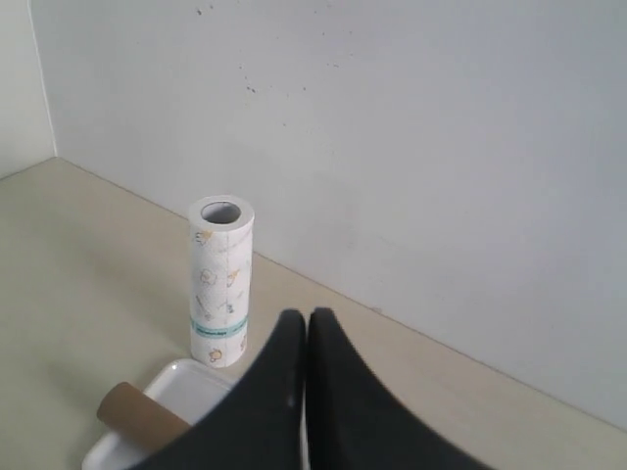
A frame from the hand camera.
(1) Find the true width of the paper towel roll at (220, 219).
A) 11 cm B) 3 cm C) 7 cm D) 5 cm
Solution: C
(2) Please compute the straight-line distance between the brown tube at (133, 415) and the paper towel roll at (220, 219).
A) 6 cm B) 26 cm C) 12 cm
Solution: B
(3) Depth estimate for the paper towel roll at (220, 219), please.
A) 29 cm B) 63 cm
Solution: B
